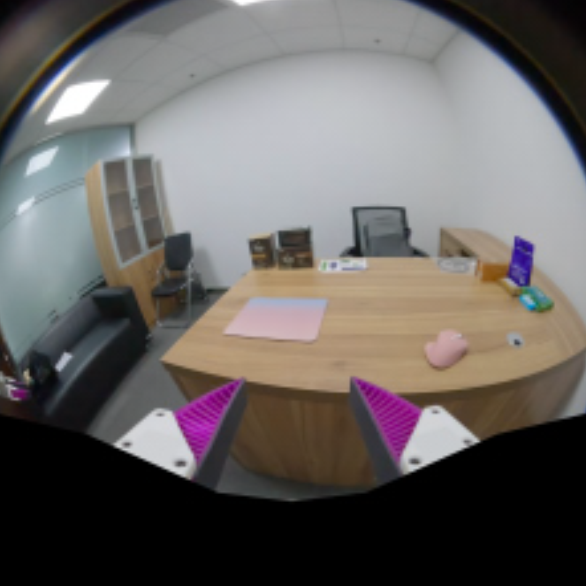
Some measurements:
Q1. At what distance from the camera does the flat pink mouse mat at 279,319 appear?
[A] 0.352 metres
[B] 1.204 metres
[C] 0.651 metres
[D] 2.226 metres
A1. C

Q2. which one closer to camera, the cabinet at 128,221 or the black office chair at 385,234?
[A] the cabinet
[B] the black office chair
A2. B

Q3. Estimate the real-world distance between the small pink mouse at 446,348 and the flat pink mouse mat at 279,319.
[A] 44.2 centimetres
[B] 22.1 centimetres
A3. A

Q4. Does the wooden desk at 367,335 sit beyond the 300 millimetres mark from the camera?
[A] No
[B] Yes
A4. B

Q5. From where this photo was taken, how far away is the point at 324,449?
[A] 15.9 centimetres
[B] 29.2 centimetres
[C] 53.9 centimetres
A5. C

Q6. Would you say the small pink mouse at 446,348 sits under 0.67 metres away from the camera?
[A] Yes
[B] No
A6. A

